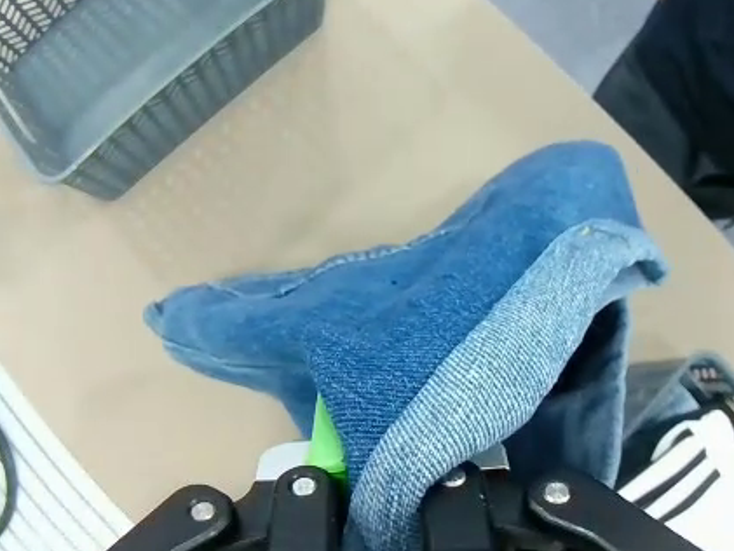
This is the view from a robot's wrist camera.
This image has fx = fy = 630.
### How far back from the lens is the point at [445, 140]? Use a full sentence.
The point at [445, 140] sits 57.1 centimetres from the camera.

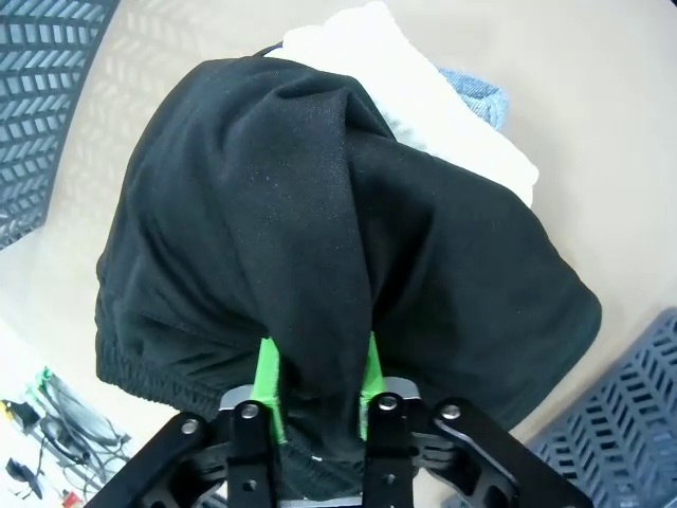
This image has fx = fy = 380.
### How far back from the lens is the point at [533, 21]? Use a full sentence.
The point at [533, 21] sits 15.8 centimetres from the camera.

